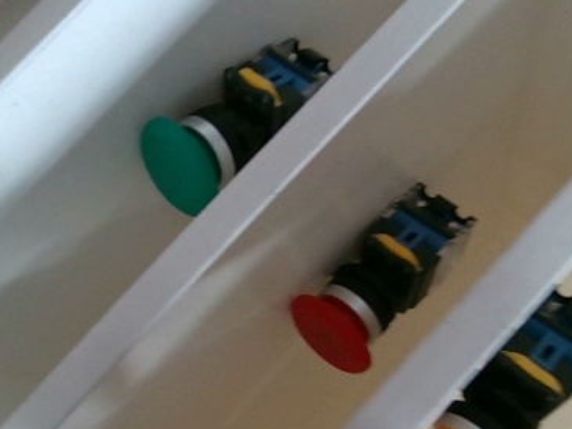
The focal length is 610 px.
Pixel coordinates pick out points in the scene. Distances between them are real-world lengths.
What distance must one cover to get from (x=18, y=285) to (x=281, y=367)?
0.327ft

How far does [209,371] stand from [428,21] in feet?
0.400

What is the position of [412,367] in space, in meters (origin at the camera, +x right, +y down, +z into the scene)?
(0.027, 0.033, 0.130)

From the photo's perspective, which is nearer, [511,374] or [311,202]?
[311,202]

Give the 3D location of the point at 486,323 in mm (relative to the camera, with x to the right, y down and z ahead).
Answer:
(43, 23, 129)

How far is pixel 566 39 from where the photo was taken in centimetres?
21.1

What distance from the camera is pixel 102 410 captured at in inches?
6.32

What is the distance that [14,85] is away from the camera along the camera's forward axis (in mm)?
168

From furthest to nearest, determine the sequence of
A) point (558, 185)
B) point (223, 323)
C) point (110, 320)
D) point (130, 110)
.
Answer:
1. point (558, 185)
2. point (130, 110)
3. point (223, 323)
4. point (110, 320)

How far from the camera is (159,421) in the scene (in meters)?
0.188

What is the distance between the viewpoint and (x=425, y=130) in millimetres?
197

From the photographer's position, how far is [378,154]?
0.184 metres

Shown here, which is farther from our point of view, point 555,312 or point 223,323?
point 555,312

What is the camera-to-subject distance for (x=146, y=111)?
8.24 inches

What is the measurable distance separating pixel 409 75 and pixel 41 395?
0.427 feet

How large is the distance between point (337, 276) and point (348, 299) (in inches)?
0.45

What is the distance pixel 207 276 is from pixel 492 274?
0.232 ft

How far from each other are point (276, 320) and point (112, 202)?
0.246ft

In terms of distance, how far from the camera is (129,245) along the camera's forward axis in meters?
0.241

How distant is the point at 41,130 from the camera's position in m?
0.184

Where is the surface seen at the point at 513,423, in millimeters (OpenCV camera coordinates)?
(75, 69, 196)

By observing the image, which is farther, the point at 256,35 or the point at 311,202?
the point at 256,35

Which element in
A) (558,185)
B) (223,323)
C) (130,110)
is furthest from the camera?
(558,185)
